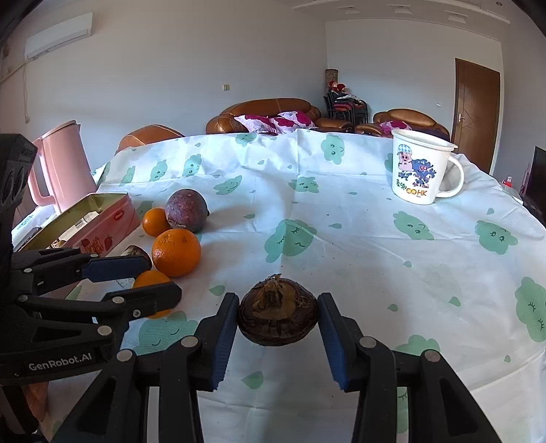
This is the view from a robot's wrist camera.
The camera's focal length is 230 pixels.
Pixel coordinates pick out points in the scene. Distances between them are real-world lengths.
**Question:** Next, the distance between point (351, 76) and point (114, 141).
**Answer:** approximately 4.21 m

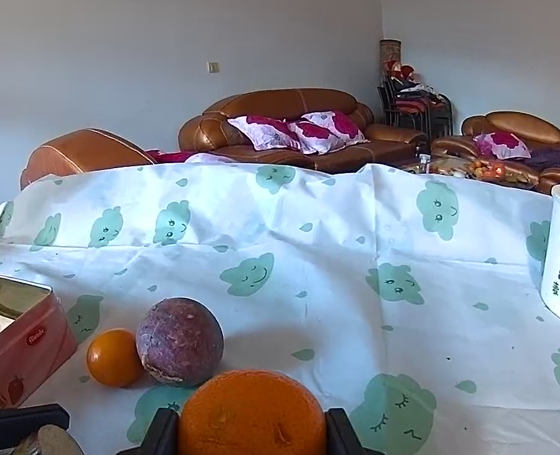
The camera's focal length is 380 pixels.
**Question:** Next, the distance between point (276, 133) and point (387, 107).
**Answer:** approximately 2.08 m

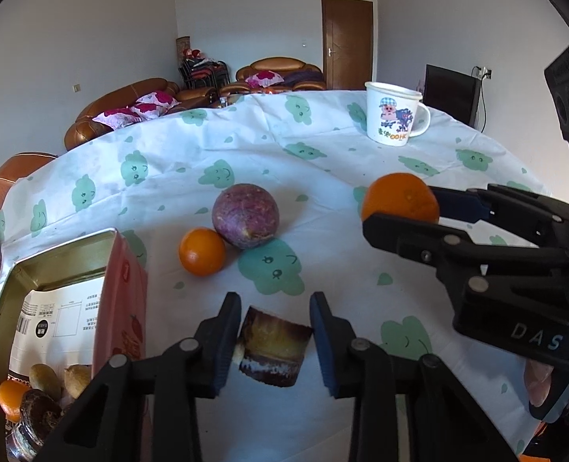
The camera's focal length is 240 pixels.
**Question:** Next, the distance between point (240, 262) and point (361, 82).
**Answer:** approximately 4.58 m

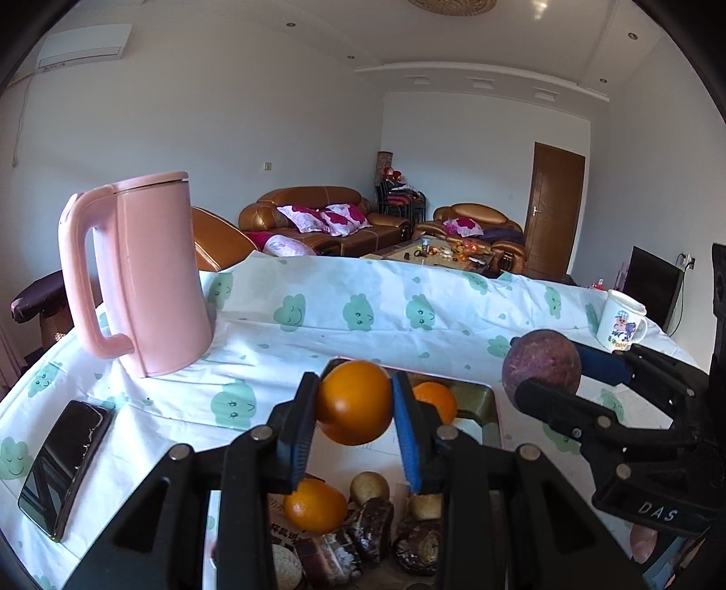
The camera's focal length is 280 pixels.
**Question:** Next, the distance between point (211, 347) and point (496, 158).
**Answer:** approximately 4.61 m

